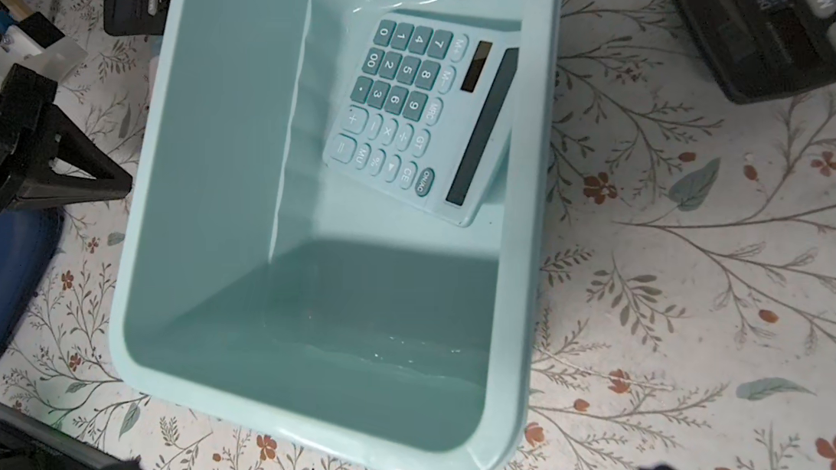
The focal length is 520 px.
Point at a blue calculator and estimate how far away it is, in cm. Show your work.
Pixel: (422, 122)
Endpoints: (397, 198), (454, 22)
Apparent span = sqrt((454 - 397)^2 + (198 - 22)^2) = 185 px
Physical span: about 11.8 cm
Depth = focal length * physical span / apparent span = 520 * 11.8 / 185 = 33.2 cm
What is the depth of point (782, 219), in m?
0.28
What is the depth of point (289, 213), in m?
0.37
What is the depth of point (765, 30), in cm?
26.9
